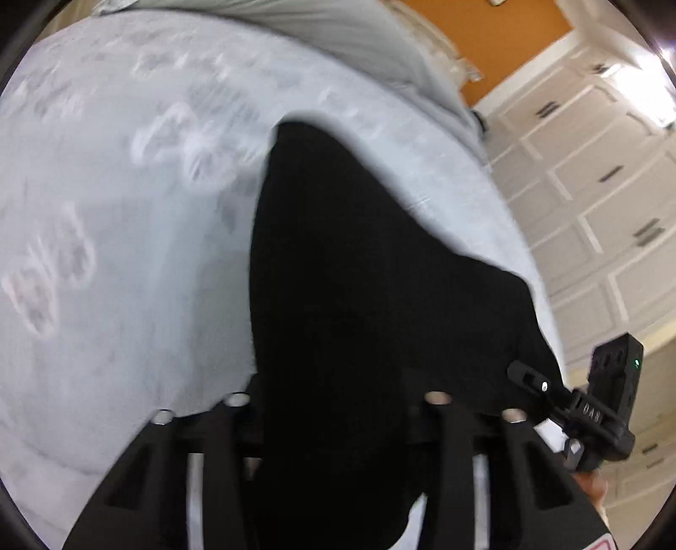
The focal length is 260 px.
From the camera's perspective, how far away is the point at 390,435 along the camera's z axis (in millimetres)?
74

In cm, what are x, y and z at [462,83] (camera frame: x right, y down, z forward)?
(88.3, -144.6, 131.8)

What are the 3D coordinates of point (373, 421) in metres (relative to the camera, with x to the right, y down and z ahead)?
(0.011, 0.045, 0.077)

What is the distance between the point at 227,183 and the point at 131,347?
0.434 ft

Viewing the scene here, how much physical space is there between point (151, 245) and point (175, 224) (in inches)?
0.85

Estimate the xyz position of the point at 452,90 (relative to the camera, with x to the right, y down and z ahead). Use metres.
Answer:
(0.514, -0.879, 0.867)

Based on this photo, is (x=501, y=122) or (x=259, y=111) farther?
(x=501, y=122)

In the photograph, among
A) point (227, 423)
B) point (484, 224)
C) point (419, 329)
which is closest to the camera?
point (227, 423)

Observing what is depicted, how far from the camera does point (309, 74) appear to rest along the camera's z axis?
0.386 m

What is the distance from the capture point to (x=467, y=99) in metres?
1.645

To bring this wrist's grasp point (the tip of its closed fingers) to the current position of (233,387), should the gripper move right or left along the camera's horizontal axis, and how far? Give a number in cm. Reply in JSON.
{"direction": "left", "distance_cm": 5.4}

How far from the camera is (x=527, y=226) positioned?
1.364m

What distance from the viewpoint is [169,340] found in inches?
4.32

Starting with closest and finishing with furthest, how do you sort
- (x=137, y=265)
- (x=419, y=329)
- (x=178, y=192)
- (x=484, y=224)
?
(x=137, y=265) < (x=178, y=192) < (x=419, y=329) < (x=484, y=224)

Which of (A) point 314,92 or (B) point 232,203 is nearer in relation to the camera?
(B) point 232,203

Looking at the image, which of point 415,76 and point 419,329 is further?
point 415,76

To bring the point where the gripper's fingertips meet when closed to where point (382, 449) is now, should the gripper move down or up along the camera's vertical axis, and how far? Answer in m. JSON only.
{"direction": "down", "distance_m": 0.018}

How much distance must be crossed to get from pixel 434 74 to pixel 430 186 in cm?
75.4

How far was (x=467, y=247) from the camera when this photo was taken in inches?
14.84

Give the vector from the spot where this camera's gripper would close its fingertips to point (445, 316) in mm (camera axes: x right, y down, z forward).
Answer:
(95, -6, 91)

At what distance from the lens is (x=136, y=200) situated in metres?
0.124

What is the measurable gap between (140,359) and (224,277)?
0.224ft

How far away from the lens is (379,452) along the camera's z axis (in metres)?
0.070

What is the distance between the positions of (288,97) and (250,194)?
0.219 metres

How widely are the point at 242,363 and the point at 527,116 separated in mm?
2429

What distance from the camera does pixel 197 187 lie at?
15.6 cm

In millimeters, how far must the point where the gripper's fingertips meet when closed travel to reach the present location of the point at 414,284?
114
